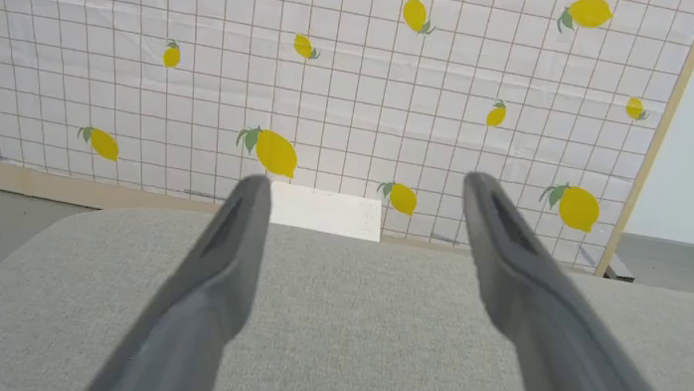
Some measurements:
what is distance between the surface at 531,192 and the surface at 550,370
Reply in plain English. That's roughly 920 mm.
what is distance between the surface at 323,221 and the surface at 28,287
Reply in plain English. That's roughly 562 mm.
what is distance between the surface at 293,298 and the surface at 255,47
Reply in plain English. That's roughly 611 mm.
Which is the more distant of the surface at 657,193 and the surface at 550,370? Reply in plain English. That's the surface at 657,193.
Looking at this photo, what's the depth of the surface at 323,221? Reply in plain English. Looks like 881 mm.
